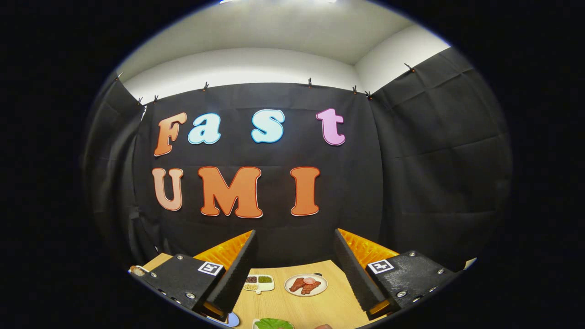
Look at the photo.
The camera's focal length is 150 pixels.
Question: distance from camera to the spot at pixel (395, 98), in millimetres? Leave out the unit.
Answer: 719

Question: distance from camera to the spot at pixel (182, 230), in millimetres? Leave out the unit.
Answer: 646

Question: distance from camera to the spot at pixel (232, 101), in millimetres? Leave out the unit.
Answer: 828

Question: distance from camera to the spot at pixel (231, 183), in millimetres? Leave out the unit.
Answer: 728

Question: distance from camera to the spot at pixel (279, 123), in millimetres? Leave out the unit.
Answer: 827

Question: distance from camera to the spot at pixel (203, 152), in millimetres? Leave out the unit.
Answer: 734

